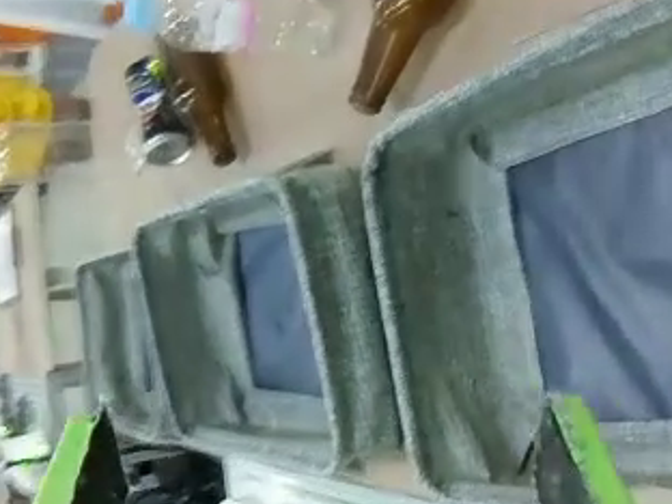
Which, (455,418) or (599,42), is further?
(455,418)

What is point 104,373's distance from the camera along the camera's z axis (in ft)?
3.447

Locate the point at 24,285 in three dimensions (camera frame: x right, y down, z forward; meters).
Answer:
(-0.989, 0.113, 2.355)

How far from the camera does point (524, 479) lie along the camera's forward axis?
45.8cm

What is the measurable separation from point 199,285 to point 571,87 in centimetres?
48.7

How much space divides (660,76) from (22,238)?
91.60 inches

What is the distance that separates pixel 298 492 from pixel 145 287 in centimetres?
41.7

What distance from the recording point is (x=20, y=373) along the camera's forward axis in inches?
96.66

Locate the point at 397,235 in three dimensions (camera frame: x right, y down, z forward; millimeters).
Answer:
(37, -10, 472)

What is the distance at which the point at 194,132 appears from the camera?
0.884m

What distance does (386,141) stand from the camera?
450 mm

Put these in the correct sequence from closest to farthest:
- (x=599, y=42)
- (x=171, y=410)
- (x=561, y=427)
1. (x=561, y=427)
2. (x=599, y=42)
3. (x=171, y=410)

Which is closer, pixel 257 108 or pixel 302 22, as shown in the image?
pixel 302 22

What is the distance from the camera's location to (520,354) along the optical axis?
0.477 m

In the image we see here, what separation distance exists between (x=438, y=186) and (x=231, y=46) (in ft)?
0.704

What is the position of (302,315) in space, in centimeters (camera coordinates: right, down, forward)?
(-3.0, 5.7, 70.0)

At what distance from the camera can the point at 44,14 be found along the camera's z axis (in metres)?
1.217

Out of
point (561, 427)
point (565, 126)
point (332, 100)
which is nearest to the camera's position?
point (561, 427)

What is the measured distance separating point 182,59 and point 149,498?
2.018 m

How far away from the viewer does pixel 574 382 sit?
0.445 meters

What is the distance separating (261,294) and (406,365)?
318mm

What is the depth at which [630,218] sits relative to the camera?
0.405 meters

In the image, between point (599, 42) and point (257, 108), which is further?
point (257, 108)
